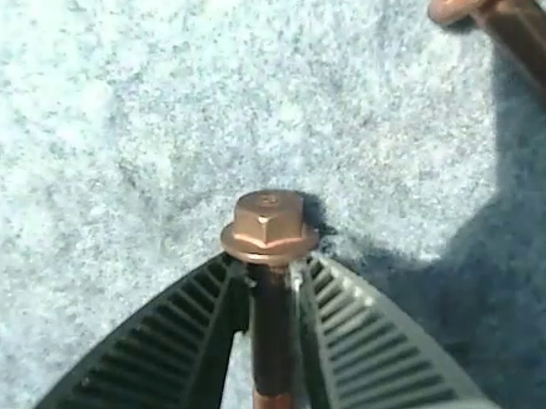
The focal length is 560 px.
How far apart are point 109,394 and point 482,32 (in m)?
0.090

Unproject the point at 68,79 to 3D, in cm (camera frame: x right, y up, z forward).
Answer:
(-4.2, 2.5, 11.3)

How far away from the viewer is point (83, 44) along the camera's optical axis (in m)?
0.110

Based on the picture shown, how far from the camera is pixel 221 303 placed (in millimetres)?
107

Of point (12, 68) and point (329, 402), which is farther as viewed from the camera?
point (12, 68)

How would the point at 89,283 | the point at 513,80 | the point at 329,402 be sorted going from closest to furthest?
1. the point at 329,402
2. the point at 513,80
3. the point at 89,283

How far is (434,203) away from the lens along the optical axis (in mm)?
119

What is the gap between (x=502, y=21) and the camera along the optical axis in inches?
3.66

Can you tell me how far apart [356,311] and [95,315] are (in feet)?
0.223

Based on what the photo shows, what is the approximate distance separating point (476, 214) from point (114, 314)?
0.087m

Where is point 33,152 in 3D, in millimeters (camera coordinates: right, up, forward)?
(-51, 11, 120)

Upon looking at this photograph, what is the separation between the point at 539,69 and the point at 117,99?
81 millimetres

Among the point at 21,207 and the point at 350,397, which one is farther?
the point at 21,207

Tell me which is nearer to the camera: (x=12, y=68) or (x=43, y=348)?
(x=12, y=68)

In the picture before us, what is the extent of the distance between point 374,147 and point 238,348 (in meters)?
0.060

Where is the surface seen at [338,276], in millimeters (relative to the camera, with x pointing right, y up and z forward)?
(13, -14, 109)

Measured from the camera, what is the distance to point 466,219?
0.393 feet

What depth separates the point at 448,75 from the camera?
0.353 feet

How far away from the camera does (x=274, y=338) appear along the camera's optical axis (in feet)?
0.403

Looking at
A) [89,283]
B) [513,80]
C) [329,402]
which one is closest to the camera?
[329,402]

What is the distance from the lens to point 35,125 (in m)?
0.117

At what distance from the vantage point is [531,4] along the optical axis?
0.300ft

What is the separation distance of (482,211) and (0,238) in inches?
4.25
